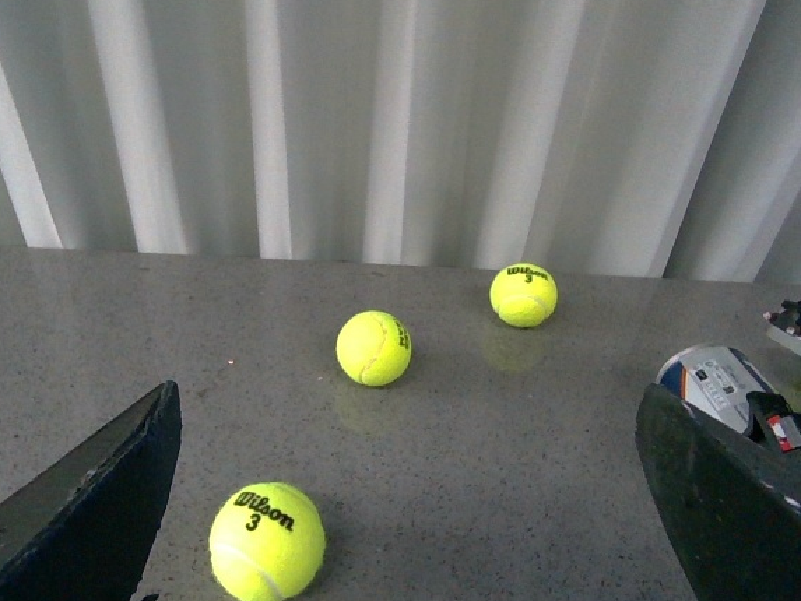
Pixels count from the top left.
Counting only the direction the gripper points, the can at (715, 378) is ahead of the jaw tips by 9 in.
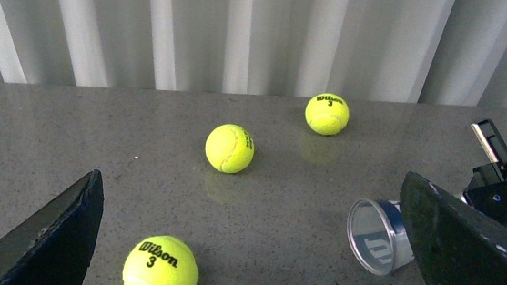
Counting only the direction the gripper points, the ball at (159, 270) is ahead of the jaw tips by 5 in.
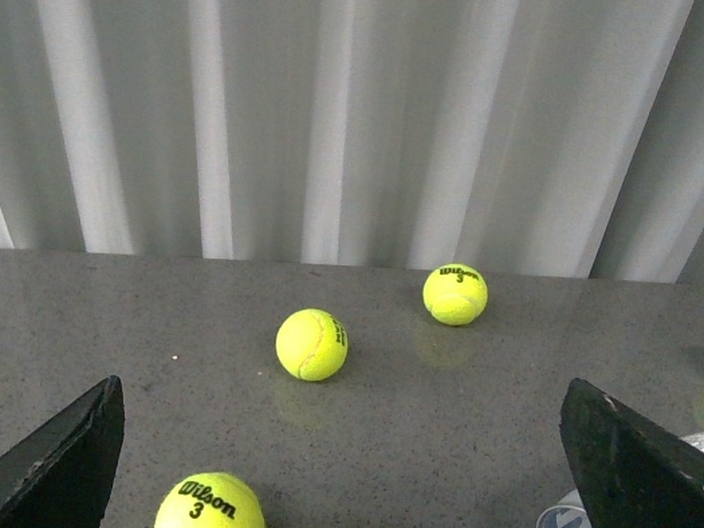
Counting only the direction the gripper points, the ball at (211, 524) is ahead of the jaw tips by 5 in.
